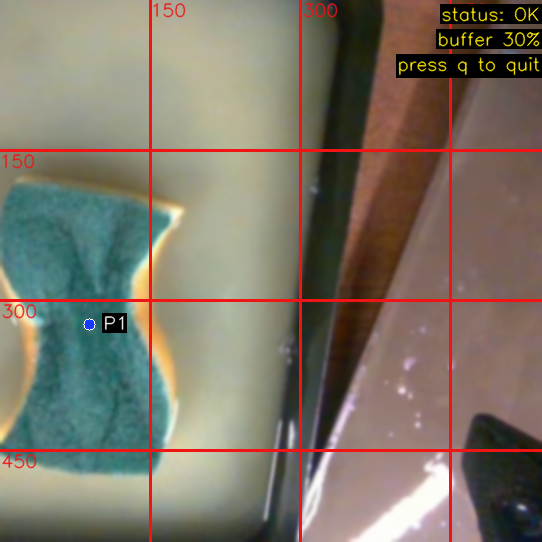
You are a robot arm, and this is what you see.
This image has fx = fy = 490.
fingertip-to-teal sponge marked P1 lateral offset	2 inches left
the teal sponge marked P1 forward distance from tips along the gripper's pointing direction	4 inches
